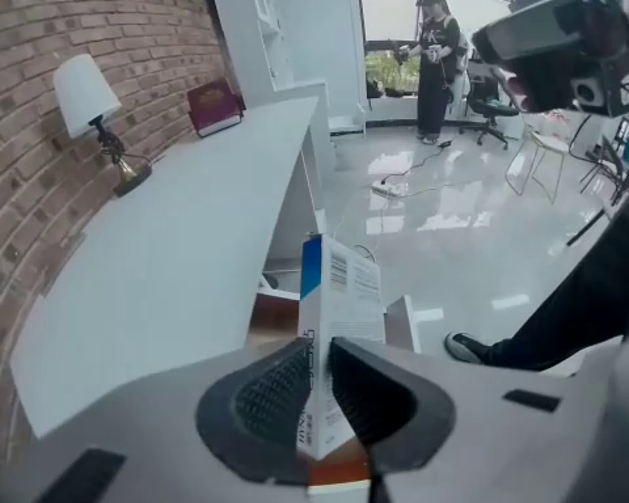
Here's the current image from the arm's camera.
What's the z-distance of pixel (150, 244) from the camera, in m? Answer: 0.238
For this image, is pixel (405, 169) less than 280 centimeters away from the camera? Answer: yes
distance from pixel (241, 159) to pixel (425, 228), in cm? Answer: 109.4
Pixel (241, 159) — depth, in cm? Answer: 36.2
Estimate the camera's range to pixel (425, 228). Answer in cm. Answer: 108.6
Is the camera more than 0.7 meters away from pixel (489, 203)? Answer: yes
